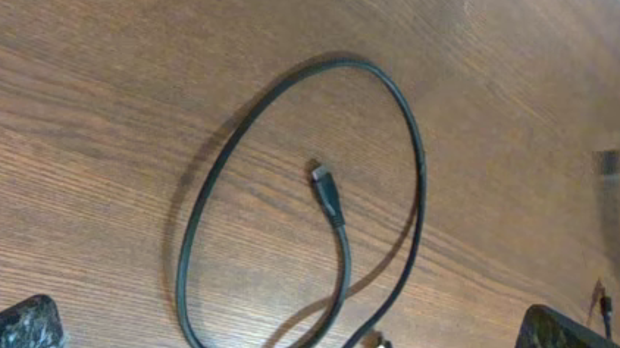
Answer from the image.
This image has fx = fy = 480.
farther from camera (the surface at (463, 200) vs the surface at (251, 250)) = The surface at (463, 200)
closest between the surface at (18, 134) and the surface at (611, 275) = The surface at (18, 134)
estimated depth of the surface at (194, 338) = 11 in
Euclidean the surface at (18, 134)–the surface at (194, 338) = 6 in
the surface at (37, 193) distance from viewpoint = 9 in
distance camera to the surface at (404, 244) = 15 in
